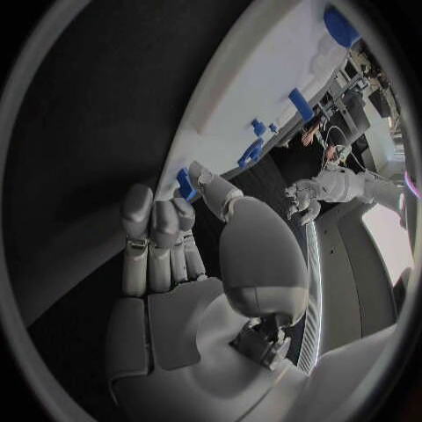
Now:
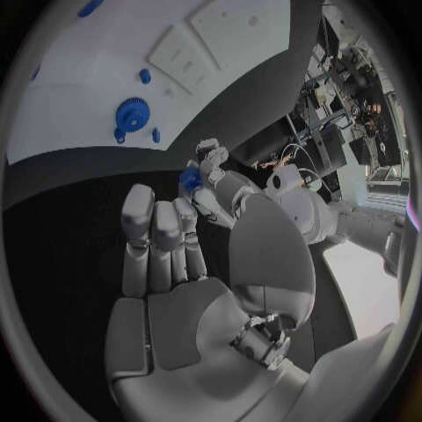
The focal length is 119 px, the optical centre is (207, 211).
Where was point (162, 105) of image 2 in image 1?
[265, 137]
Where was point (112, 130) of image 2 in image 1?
[237, 160]
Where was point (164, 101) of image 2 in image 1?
[267, 135]
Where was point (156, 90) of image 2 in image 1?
[268, 130]
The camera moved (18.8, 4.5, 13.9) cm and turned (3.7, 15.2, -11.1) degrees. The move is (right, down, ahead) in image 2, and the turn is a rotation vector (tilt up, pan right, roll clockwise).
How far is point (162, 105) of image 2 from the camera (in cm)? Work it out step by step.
Match in image 1: (265, 137)
Lens distortion: too large to triangulate
Depth ≈ 18.0 cm
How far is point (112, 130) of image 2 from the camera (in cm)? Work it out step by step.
Match in image 1: (237, 160)
Lens distortion: too large to triangulate
Depth ≈ 15.6 cm
